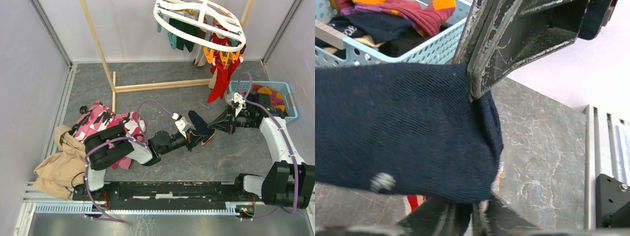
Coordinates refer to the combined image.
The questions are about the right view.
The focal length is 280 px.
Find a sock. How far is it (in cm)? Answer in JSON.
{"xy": [352, 131], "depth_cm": 7.6}
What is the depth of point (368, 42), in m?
0.382
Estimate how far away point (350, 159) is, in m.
0.076
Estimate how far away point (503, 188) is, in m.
0.335
